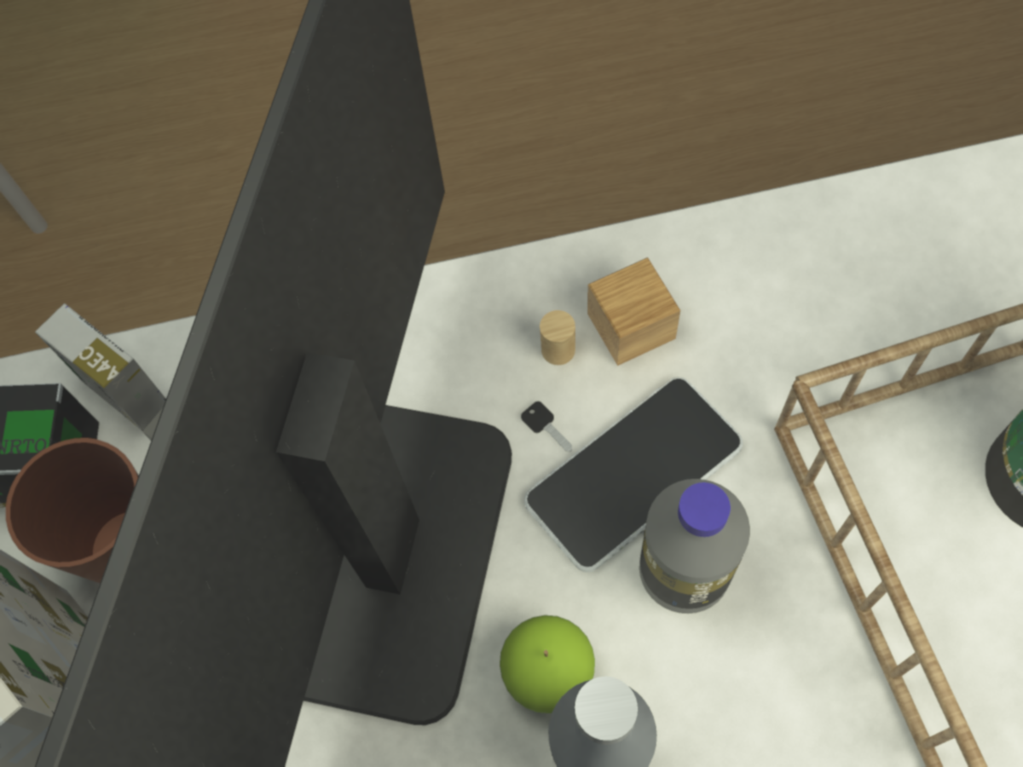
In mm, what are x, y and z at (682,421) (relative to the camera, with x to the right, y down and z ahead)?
(125, 28, 866)

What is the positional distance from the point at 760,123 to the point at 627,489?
1.36 m

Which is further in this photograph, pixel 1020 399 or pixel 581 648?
pixel 1020 399

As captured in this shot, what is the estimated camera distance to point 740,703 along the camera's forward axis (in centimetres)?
79.1

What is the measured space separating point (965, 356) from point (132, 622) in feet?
2.07

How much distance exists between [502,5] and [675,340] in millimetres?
1451

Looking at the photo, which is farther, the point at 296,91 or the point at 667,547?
the point at 667,547

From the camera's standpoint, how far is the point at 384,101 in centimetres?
66.4

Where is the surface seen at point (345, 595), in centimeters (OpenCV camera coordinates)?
(-11.5, 14.7, 82.5)

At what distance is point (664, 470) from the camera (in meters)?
0.85

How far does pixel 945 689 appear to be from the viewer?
2.303 ft

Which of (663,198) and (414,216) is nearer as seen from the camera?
(414,216)

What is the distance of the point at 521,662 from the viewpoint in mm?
756

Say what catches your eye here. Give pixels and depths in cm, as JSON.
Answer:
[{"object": "key", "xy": [544, 423], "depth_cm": 87.6}, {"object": "monitor", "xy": [297, 451], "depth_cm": 57.9}]

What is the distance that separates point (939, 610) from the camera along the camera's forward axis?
81.0 centimetres

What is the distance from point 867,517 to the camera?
74.7 cm

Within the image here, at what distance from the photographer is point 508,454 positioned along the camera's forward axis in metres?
0.86

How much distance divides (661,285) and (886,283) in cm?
18.5
